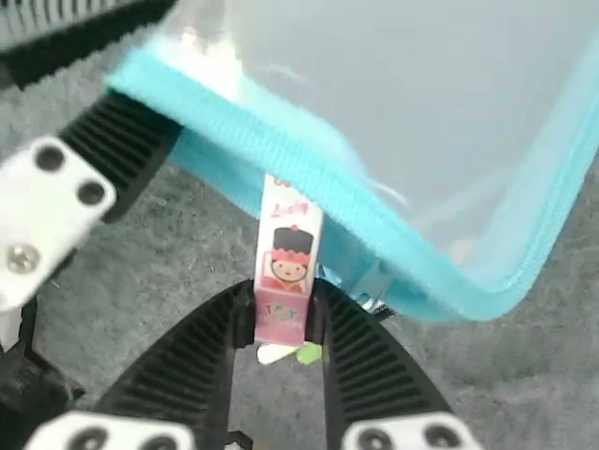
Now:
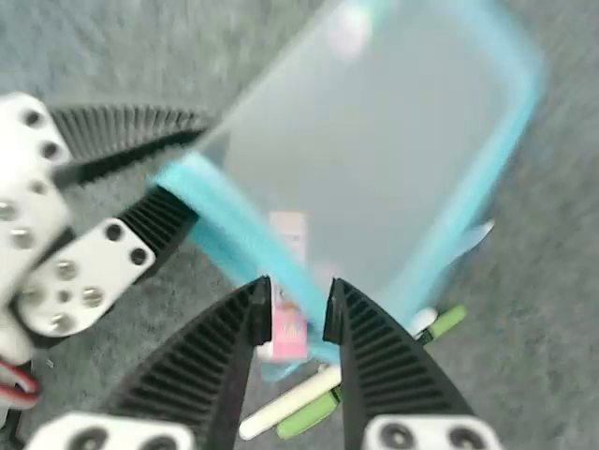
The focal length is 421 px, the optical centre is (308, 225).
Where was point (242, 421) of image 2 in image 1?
[259, 348]
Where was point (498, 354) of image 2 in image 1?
[546, 292]
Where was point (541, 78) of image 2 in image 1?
out of view
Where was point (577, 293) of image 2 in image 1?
out of view
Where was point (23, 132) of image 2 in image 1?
out of view
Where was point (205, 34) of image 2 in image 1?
out of view
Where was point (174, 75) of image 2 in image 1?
out of view
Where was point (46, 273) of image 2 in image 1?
out of view
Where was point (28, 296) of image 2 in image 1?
out of view
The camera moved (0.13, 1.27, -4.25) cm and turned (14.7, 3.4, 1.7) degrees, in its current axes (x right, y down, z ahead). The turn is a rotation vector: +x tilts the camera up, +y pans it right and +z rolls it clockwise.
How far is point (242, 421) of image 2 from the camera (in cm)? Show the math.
Match in image 1: (259, 348)
Lens distortion: small
Without the rotation = (259, 348) rotated by (-14.7, -3.4, -1.7) degrees = (232, 482)
Parallax in y = 482 − 421 = 61 px
Pixels from centre = 482 − 225 = 257 px
Depth = (focal length × move down − pixels from centre × move ahead) / parallax = (421 × 1.27 − 257 × (-4.25)) / 61 = (534.67 − (-1092.25)) / 61 = 1626.92 / 61 = 26.7 cm
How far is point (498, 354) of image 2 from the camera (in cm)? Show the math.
Match in image 1: (546, 292)
Lens distortion: small
Without the rotation = (546, 292) rotated by (-14.7, -3.4, -1.7) degrees = (534, 399)
Parallax in y = 399 − 354 = 45 px
Pixels from centre = 399 − 225 = 174 px
Depth = (focal length × move down − pixels from centre × move ahead) / parallax = (421 × 1.27 − 174 × (-4.25)) / 45 = (534.67 − (-739.5)) / 45 = 1274.17 / 45 = 28.3 cm
